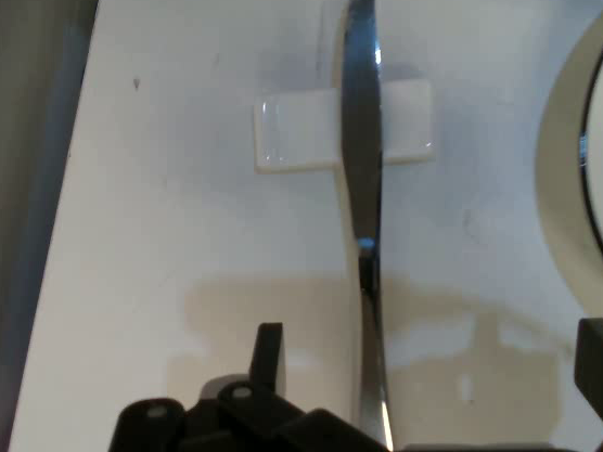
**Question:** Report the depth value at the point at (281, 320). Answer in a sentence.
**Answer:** The depth is 0.283 metres.

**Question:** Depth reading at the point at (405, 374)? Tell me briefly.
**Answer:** Somewhere near 0.271 metres.

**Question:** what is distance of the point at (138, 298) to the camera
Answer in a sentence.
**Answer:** Its depth is about 0.297 metres.

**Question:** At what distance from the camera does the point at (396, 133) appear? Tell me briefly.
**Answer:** Close to 0.264 metres.

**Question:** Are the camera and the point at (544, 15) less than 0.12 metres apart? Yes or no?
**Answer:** No

